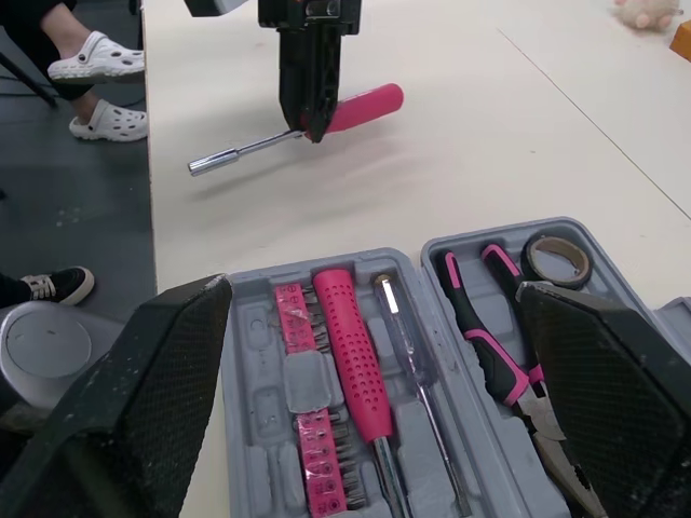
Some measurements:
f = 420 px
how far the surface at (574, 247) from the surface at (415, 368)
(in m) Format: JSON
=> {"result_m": 0.139}
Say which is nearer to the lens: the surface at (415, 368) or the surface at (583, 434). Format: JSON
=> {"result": "surface at (583, 434)"}
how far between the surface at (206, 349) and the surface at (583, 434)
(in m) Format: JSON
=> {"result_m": 0.073}
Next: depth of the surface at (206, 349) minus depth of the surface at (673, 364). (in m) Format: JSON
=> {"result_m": 0.022}
